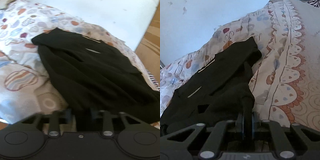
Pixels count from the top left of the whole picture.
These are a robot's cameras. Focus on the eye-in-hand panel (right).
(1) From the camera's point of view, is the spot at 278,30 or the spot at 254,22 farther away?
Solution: The spot at 254,22
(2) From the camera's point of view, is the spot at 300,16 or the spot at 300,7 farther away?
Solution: The spot at 300,7
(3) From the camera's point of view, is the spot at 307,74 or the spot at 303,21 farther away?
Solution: The spot at 303,21
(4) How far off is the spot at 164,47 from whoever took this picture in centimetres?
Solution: About 183.0 cm
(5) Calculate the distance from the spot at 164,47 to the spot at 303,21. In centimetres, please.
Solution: About 201.2 cm
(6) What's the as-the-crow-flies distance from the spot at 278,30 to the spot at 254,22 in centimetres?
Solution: About 25.8 cm
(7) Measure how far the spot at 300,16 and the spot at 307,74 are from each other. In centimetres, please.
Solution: About 37.9 cm
